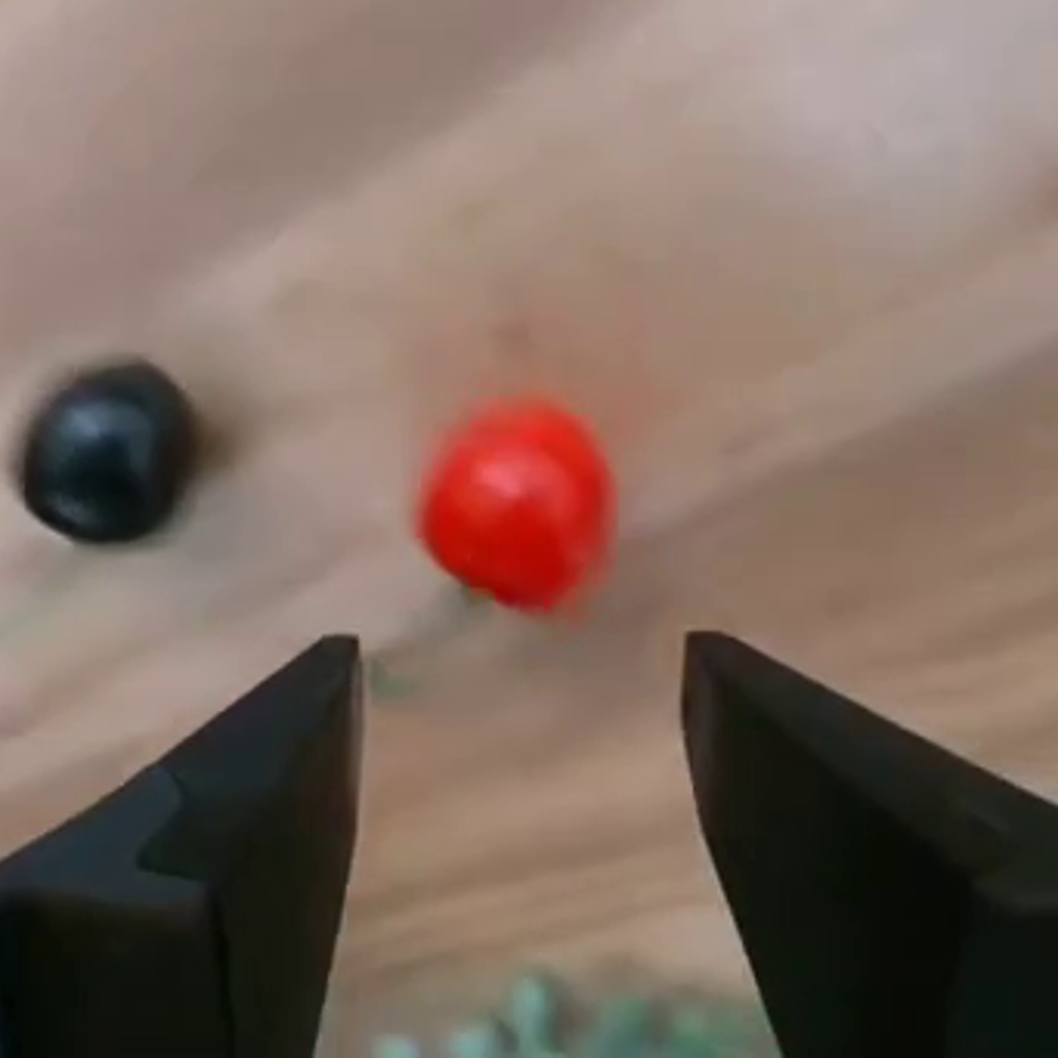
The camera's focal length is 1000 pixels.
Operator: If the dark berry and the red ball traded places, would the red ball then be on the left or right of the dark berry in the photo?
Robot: left
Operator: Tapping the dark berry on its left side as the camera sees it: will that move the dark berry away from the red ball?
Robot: no
